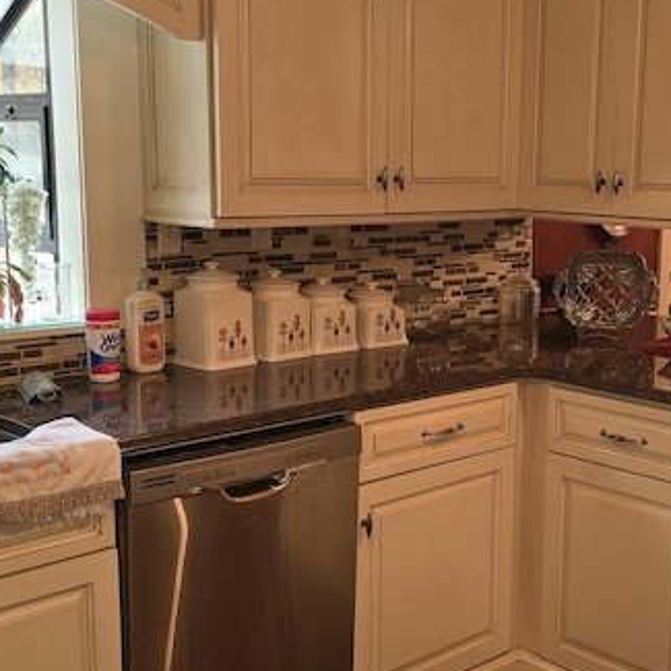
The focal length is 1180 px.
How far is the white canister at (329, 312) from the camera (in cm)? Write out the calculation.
Endpoints: (324, 278), (336, 354)
Physical size ≈ 20.6 cm
Apparent size = √((336 - 324)² + (354 - 278)²) = 77 px
Distance from the camera = focal length × physical size / apparent size = 1180 × 20.6 / 77 = 315.7 cm
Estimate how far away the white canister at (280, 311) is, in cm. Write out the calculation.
Endpoints: (278, 272), (283, 362)
Physical size ≈ 23.6 cm
Apparent size = √((283 - 278)² + (362 - 272)²) = 90 px
Distance from the camera = focal length × physical size / apparent size = 1180 × 23.6 / 90 = 309.4 cm
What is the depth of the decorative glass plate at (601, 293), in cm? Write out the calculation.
Endpoints: (558, 292), (657, 292)
Physical size ≈ 29.4 cm
Apparent size = 657 - 558 = 99 px
Distance from the camera = focal length × physical size / apparent size = 1180 × 29.4 / 99 = 350.4 cm
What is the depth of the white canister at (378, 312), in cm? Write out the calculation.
Endpoints: (371, 282), (371, 350)
Physical size ≈ 18.8 cm
Apparent size = 350 - 282 = 68 px
Distance from the camera = focal length × physical size / apparent size = 1180 × 18.8 / 68 = 326.2 cm
